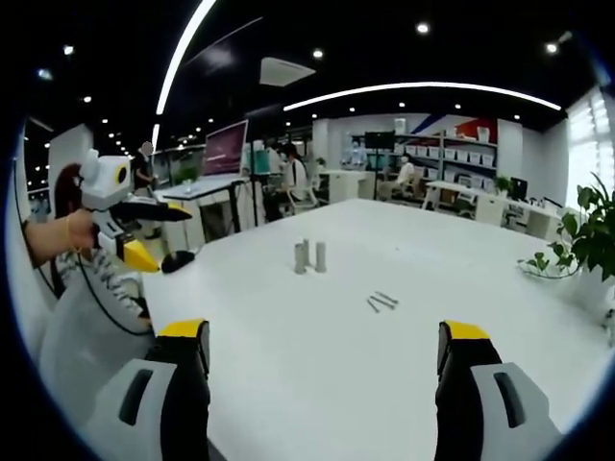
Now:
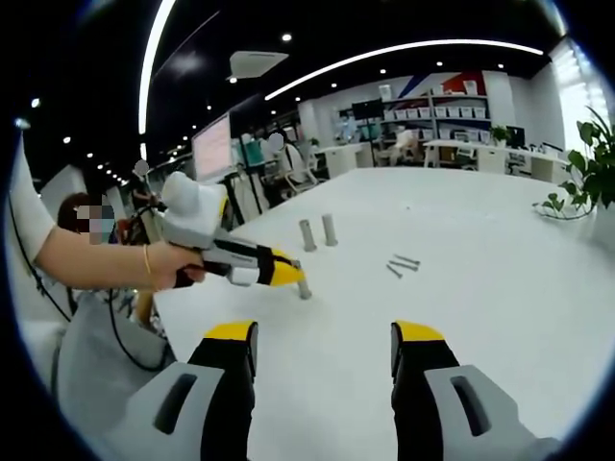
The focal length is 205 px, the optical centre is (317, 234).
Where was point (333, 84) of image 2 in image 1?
[352, 109]
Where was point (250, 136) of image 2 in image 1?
[261, 144]
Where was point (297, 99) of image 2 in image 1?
[313, 116]
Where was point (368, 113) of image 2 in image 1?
[379, 144]
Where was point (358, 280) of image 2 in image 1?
[339, 309]
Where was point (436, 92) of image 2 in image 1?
[449, 134]
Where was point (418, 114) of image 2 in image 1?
[427, 153]
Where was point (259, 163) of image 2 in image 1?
[265, 173]
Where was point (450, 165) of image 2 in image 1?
[448, 207]
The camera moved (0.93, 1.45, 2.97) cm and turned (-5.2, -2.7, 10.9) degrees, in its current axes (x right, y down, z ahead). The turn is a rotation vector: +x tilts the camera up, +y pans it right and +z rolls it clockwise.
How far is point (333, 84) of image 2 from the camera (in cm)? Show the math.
Match in image 1: (352, 109)
Lens distortion: too large to triangulate
Estimated depth ≈ 476.4 cm
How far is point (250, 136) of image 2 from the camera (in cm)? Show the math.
Match in image 1: (261, 144)
Lens distortion: too large to triangulate
Estimated depth ≈ 184.2 cm
